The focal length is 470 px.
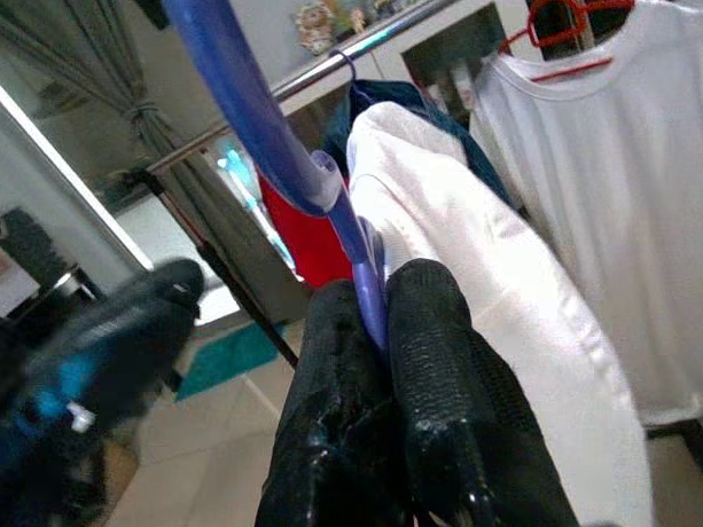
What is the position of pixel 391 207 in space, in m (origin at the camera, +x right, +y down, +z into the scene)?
(0.013, -0.017, 0.145)

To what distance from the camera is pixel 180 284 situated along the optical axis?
0.131 meters

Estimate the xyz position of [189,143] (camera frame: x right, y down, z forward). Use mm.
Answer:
(-237, -176, 677)

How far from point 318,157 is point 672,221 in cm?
64.2

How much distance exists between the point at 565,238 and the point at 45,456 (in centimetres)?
68.5

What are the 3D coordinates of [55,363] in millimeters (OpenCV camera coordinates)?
(-72, 24, 113)

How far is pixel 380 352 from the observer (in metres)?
0.073

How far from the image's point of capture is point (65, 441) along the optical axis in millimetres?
113

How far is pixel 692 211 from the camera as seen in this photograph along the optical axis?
0.547 meters

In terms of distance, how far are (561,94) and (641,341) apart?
15.18 inches

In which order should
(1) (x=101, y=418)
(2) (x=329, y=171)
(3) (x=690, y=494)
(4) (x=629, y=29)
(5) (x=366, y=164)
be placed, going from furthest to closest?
(3) (x=690, y=494)
(4) (x=629, y=29)
(5) (x=366, y=164)
(1) (x=101, y=418)
(2) (x=329, y=171)

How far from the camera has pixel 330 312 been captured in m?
0.081

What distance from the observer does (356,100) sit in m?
0.614

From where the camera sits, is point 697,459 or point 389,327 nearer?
point 389,327

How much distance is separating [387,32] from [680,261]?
50.2cm

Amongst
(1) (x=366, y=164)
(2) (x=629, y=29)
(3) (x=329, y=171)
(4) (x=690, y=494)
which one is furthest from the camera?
(4) (x=690, y=494)

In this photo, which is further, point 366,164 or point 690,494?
point 690,494

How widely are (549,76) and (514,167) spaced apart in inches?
5.22

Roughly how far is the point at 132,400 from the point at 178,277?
0.034 metres

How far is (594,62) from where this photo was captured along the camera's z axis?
21.48 inches

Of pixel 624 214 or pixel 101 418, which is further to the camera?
pixel 624 214

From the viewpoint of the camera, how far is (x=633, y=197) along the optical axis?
59.2 centimetres

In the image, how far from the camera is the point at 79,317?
0.120 metres
